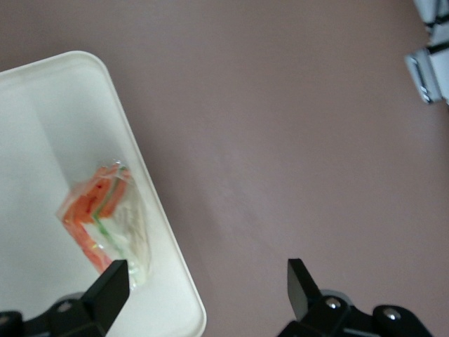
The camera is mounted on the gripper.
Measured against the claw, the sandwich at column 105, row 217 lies left.
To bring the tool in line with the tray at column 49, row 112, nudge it left.
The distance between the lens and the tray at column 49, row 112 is 0.314m.
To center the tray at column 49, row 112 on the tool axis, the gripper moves 0.200m left and 0.098m up.
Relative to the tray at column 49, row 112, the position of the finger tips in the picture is lower.
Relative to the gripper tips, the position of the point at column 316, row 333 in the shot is lower.
